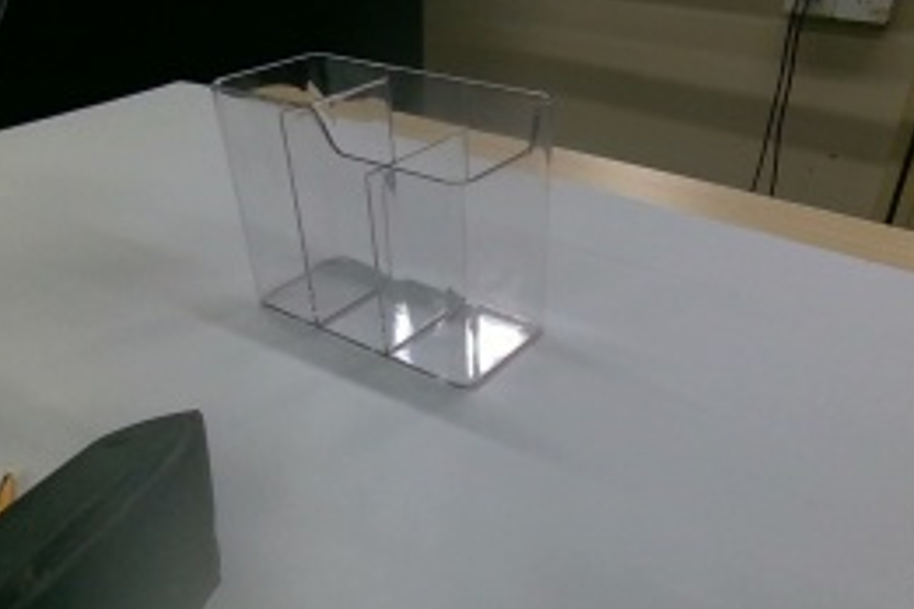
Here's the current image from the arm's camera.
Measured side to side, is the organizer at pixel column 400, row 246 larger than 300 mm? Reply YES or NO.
NO
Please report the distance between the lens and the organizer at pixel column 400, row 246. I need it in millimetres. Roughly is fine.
277 mm
